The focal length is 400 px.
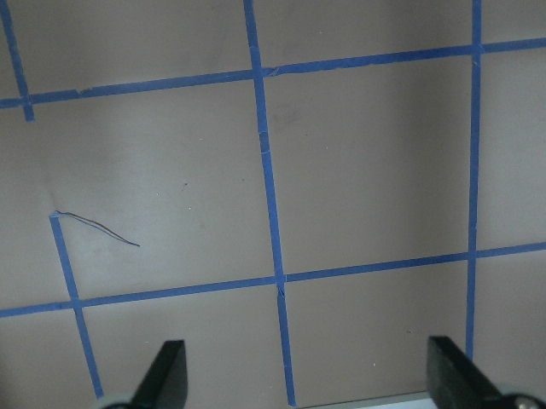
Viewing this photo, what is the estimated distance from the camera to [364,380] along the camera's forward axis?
52.8 centimetres

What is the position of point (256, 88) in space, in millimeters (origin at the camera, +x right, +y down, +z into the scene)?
(-20, -125, 426)

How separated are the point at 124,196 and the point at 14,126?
0.444 ft

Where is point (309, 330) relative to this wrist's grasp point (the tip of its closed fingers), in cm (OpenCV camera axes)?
(3.2, 10.2, 34.4)

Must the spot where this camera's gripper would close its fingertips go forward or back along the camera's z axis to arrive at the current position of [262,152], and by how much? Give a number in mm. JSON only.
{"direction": "forward", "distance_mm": 284}

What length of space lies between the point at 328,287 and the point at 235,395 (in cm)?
19.4

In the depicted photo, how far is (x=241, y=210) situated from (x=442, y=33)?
0.954 ft

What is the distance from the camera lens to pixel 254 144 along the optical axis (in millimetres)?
441

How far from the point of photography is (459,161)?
0.459 m

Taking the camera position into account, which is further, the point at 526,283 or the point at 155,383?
the point at 526,283

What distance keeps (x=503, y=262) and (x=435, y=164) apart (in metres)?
0.160

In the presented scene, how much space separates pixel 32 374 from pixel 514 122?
2.158 ft

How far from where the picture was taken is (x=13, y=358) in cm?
49.1

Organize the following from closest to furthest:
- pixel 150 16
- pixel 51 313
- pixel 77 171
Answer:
pixel 150 16 → pixel 77 171 → pixel 51 313

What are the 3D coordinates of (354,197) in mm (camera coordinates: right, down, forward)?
(93, -9, 463)

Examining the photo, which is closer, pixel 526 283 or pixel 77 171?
pixel 77 171

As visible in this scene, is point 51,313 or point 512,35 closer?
point 512,35

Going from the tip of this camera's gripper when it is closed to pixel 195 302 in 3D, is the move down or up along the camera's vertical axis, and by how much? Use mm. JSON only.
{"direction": "down", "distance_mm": 62}

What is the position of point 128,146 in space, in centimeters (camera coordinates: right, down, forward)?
(-16.0, -6.4, 43.4)

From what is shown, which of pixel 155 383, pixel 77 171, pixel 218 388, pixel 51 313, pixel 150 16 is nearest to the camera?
pixel 155 383

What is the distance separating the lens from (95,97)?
0.420 m

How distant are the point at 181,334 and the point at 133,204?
17.4 cm

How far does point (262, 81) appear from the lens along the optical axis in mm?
425

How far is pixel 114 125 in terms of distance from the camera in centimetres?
42.8

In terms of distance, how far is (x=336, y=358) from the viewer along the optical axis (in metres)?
0.517

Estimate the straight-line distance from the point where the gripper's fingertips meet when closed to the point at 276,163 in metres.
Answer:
0.306

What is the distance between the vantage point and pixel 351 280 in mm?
490
